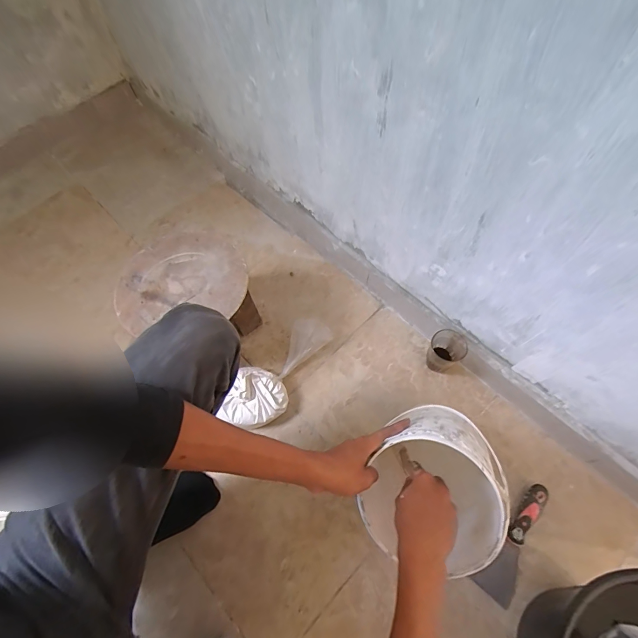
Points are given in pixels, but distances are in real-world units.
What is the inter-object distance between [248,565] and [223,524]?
0.076m

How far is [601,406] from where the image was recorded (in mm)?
550

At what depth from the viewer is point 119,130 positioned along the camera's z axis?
1.082m

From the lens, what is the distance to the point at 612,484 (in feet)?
2.035

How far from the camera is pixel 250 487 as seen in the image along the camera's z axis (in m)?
0.649

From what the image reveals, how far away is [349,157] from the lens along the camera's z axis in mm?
600

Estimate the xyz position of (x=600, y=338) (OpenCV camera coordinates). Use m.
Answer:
(0.375, 0.026, 0.471)

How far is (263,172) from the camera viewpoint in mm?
838

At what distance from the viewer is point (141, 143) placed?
108.2cm

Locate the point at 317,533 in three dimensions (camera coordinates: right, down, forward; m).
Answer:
(-0.002, 0.368, 0.608)

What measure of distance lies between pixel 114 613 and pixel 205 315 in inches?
13.18

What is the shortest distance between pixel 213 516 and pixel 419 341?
516 mm

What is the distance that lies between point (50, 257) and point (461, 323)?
1.009 m

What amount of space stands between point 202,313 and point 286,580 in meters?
0.469

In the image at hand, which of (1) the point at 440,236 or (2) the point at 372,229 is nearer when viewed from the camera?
(1) the point at 440,236

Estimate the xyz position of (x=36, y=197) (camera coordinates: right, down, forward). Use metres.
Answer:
(-0.835, -0.358, 1.047)

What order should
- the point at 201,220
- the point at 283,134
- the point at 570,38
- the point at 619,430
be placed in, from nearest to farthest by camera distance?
1. the point at 570,38
2. the point at 619,430
3. the point at 283,134
4. the point at 201,220

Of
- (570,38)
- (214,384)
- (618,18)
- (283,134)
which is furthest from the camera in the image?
(283,134)

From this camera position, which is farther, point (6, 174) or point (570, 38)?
point (6, 174)

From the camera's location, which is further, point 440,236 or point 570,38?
point 440,236

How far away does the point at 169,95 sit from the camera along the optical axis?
96.1 centimetres

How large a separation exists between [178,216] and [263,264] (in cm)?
29.2

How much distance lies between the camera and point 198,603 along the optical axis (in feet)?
1.897
